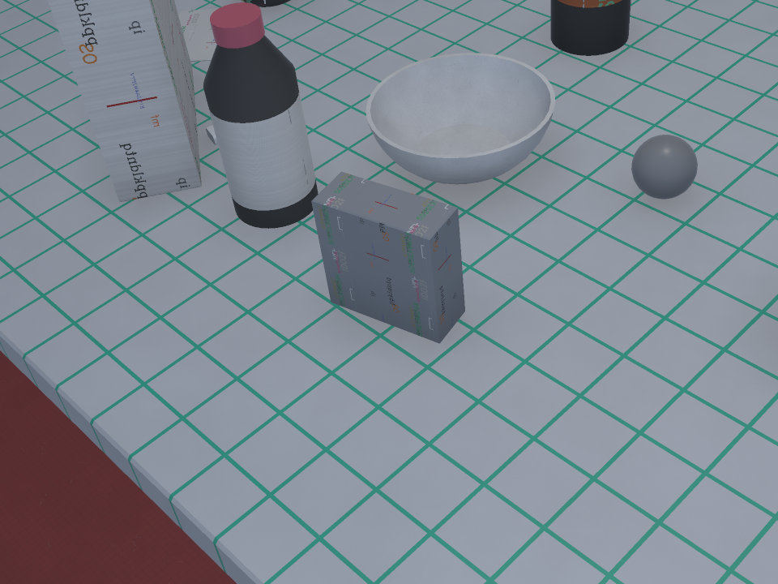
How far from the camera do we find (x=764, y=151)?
2.212 ft

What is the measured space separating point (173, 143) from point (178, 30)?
0.437ft

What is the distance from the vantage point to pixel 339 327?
0.595m

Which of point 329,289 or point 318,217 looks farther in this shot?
point 329,289

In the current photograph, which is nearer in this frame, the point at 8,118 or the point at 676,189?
the point at 676,189

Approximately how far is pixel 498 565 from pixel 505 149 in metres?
0.266

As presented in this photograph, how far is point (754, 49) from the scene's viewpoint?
2.507 feet

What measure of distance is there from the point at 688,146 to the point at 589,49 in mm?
179

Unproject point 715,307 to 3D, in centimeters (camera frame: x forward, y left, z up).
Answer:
(57.6, -18.3, -0.9)

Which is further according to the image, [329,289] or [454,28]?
[454,28]

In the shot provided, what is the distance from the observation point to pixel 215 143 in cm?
74.2

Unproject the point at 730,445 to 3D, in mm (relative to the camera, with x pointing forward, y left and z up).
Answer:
(506, -168, -76)

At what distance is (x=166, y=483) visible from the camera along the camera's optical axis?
1.723ft

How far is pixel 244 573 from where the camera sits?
1.594ft

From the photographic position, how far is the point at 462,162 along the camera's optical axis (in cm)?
63.1

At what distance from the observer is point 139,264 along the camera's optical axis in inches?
25.79

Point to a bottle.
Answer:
[258, 121]

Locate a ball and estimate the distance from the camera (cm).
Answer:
[664,166], 62.1 cm

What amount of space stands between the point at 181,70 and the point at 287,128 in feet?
0.472
